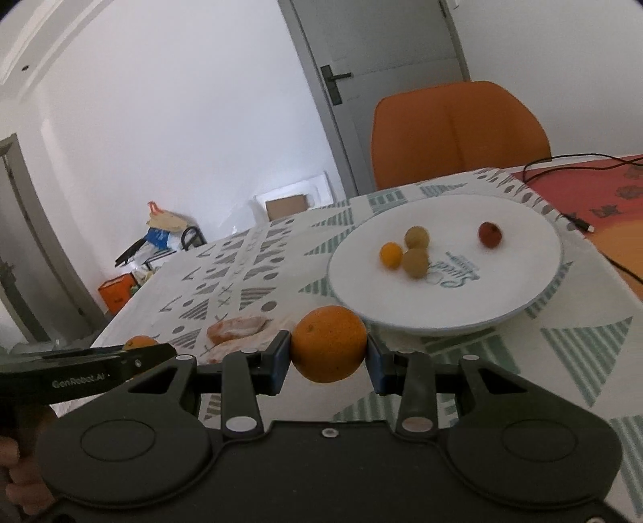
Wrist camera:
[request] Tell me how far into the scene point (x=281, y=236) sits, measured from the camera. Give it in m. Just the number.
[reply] 0.476
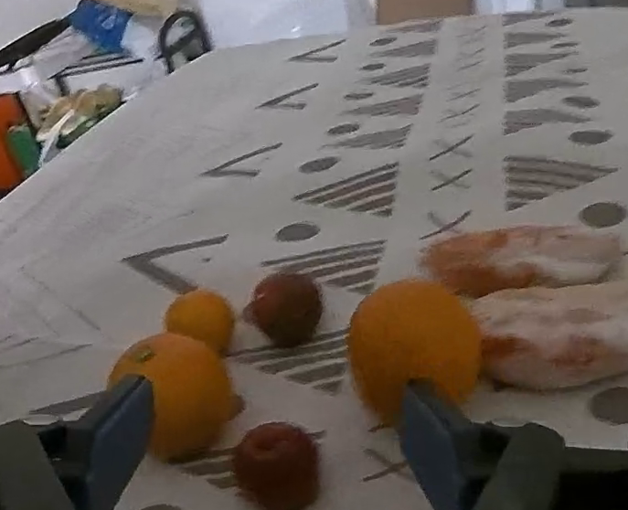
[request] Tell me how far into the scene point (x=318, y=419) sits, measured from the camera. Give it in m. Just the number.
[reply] 0.208
